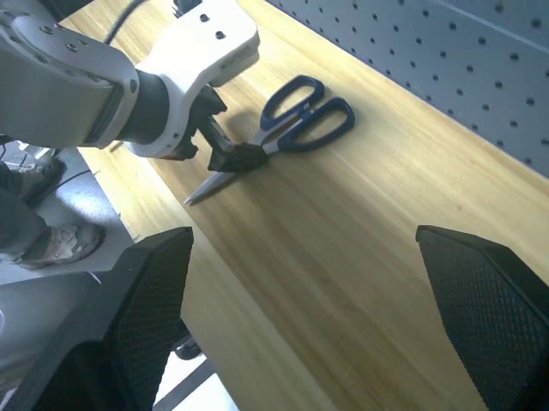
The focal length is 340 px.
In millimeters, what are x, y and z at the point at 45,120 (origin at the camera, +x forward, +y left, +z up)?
(166, 111, 42)

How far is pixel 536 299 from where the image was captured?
0.206 ft

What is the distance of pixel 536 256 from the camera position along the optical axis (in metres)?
0.24

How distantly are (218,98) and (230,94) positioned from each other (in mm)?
113

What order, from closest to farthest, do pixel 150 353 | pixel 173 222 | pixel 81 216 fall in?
pixel 150 353, pixel 173 222, pixel 81 216

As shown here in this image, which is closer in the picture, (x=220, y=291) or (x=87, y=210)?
(x=220, y=291)

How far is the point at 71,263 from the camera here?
44.21 inches

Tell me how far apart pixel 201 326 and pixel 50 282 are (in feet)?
0.53

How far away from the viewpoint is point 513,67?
225 mm

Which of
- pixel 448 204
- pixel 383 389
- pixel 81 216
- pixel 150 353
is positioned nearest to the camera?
pixel 150 353

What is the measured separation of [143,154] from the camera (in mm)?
238

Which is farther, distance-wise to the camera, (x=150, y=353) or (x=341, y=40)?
(x=341, y=40)

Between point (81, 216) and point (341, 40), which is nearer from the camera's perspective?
point (341, 40)

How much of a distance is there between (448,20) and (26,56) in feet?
0.85

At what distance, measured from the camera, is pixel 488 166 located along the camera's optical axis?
27.4cm

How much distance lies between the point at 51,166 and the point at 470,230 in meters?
1.47

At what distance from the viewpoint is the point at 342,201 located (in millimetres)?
287

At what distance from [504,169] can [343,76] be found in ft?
0.56

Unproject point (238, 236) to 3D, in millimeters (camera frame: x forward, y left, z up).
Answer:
(293, 27, -28)

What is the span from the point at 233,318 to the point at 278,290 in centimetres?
4.1

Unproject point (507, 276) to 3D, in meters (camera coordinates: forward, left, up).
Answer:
(0.068, -0.048, -0.015)

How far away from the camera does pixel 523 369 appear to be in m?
0.06

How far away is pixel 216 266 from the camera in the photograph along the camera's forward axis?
285mm
